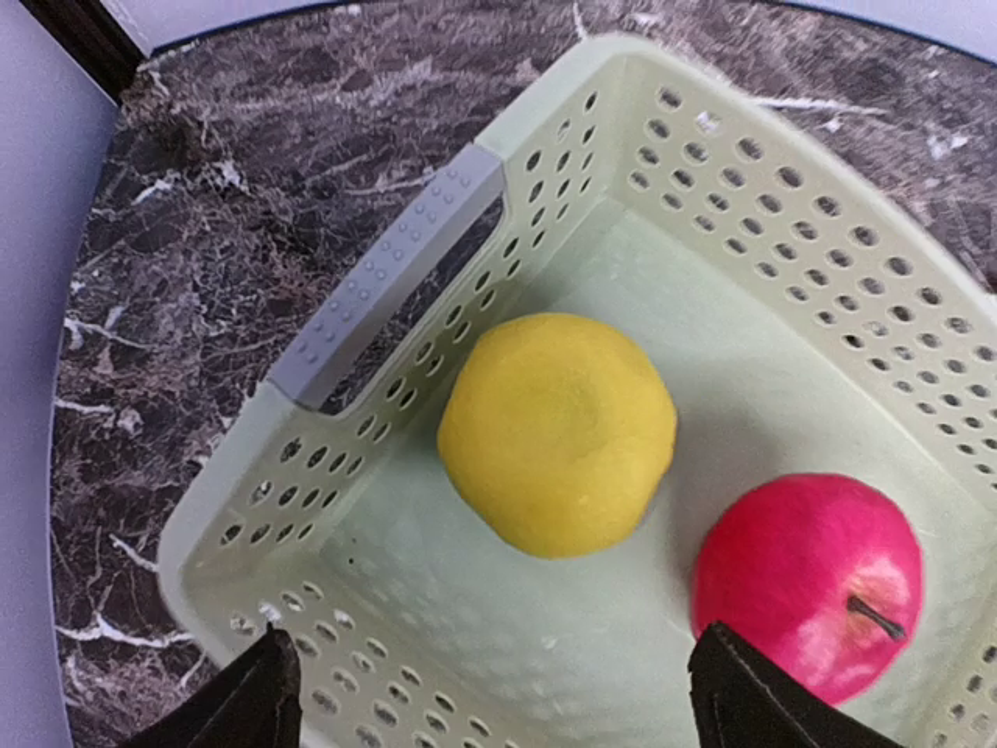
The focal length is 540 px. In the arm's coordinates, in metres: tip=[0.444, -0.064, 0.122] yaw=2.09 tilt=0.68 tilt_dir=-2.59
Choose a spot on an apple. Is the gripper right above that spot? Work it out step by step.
Apple: pixel (803, 585)
Where the gripper would land: (503, 594)
Error right in the image ≈ 0.081 m
Error up in the image ≈ 0.004 m
Image right, in the arm's axes = (cos(yaw), sin(yaw)) = (cos(2.09), sin(2.09)) = (-0.496, 0.868)
Image up, in the arm's axes = (-sin(yaw), cos(yaw)) = (-0.868, -0.496)
Move = error right * image right + error up * image up = 0.081 * (-0.496, 0.868) + 0.004 * (-0.868, -0.496) = (-0.044, 0.068) m
Goal = tip + move = (0.444, -0.064) + (-0.044, 0.068) = (0.400, 0.004) m
Distance to move = sqrt((-0.044)^2 + 0.068^2) = 0.081 m
Lined up (within 0.02 m)? 0.081 >= 0.02, so no
